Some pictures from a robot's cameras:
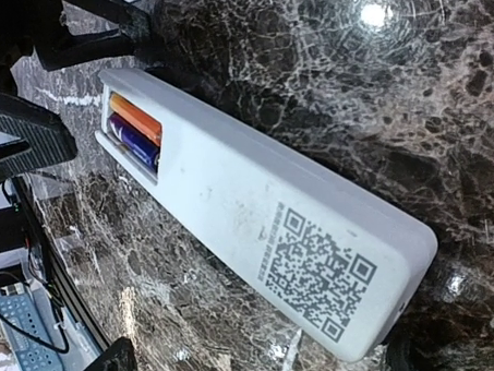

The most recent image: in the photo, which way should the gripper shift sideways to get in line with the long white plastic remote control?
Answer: right
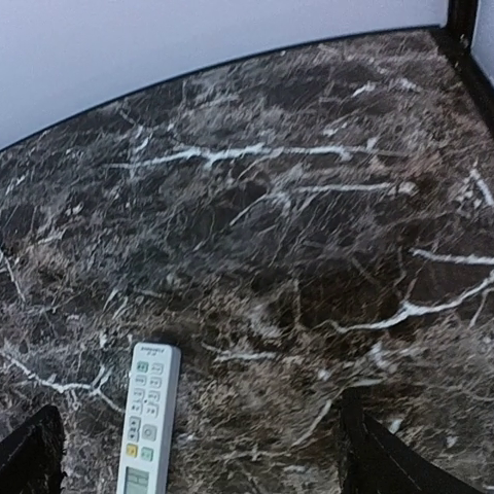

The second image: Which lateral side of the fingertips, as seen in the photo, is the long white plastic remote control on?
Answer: left
